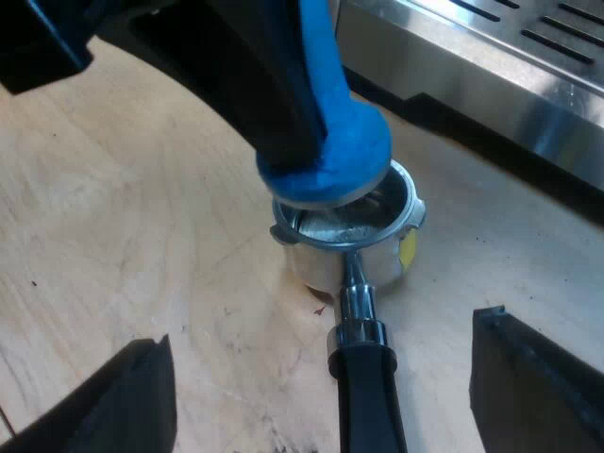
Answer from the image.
Query: please estimate depth for the spot at pixel (574,73)
Result: approx. 25.1 centimetres
Query: From the spot at pixel (584,385), how far is the spot at pixel (478,438)?
Result: approx. 14.5 centimetres
Query: Distance of the spot at pixel (157,218) from the lens?
Result: approx. 29.0 centimetres
